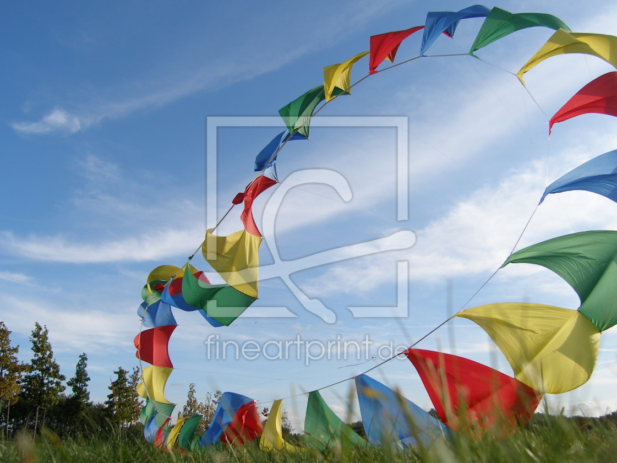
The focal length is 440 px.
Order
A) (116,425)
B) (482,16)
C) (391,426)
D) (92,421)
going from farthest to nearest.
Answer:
(482,16), (391,426), (116,425), (92,421)

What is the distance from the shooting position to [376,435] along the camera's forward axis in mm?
2775

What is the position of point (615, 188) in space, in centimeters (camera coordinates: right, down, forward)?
(192, -27, 278)

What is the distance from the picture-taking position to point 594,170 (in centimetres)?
286

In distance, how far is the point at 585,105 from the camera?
3125mm

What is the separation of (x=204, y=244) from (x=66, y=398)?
70.7 feet

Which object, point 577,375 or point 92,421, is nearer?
point 92,421

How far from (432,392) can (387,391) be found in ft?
1.55

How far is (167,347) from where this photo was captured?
5.21m

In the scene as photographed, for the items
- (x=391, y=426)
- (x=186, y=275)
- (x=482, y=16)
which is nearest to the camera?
(x=391, y=426)

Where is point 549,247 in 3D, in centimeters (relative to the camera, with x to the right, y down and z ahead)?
(150, 10, 276)

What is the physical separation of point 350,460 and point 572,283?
6.76 ft

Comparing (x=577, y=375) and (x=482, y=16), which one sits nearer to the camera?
(x=577, y=375)

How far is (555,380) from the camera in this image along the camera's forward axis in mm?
2500

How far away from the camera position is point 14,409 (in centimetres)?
1914

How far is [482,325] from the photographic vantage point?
2.70 m

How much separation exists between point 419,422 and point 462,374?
17.0 inches

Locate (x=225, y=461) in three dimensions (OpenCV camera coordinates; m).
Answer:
(-0.28, 0.78, 1.49)

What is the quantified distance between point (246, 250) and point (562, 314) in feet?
8.80

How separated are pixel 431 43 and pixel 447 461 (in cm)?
373

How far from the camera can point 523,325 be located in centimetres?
260

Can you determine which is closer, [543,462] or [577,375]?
[543,462]

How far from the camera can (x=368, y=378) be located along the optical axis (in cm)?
311
